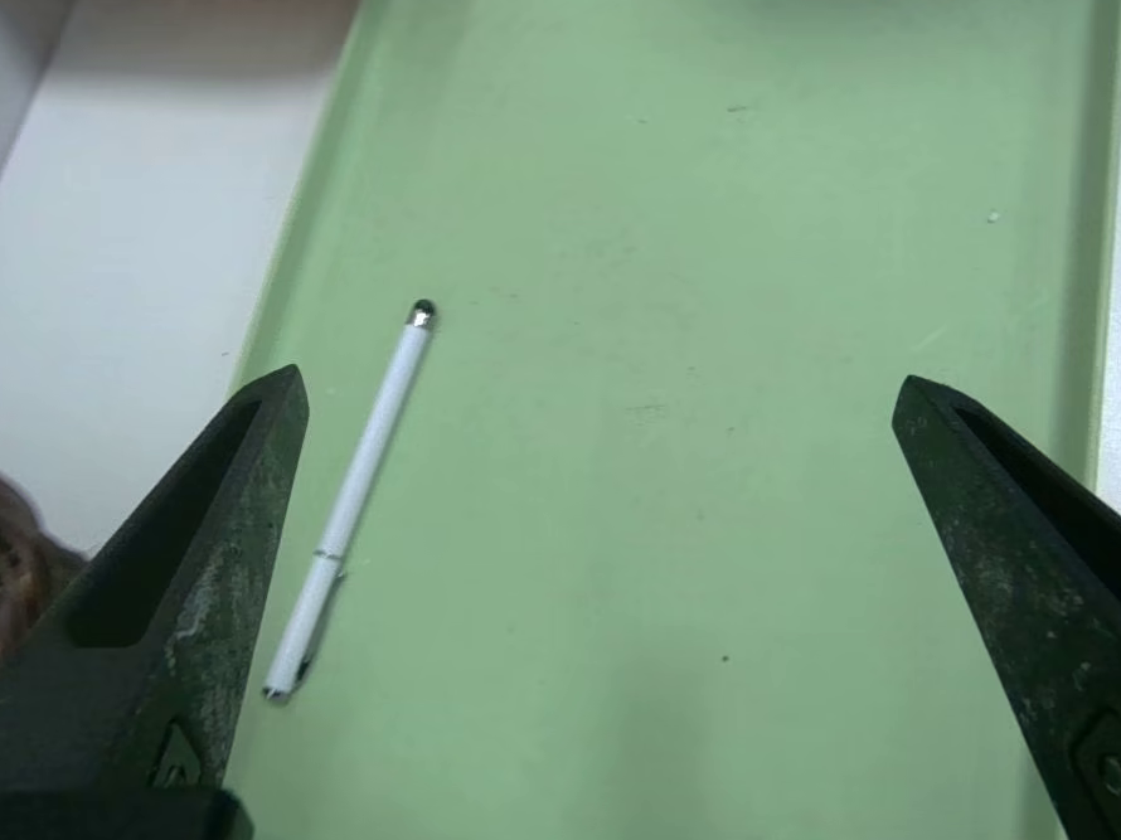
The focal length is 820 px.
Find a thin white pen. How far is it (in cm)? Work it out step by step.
Pixel: (295, 651)
Edge pixels: (277, 698), (427, 300)
Span in the image = √((427 - 277)² + (698 - 300)²) = 425 px
True span ≈ 14.0 cm
Depth = focal length × true span / span in the image = 820 × 14.0 / 425 = 27.0 cm
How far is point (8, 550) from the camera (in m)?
0.18
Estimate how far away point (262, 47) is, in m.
0.35
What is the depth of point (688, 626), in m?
0.24
